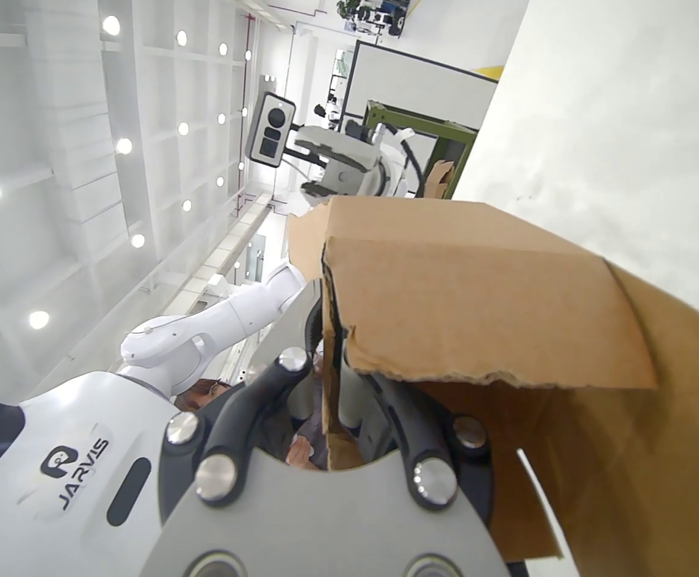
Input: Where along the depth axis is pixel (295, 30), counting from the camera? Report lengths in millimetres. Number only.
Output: 5617
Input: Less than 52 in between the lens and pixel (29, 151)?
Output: No.
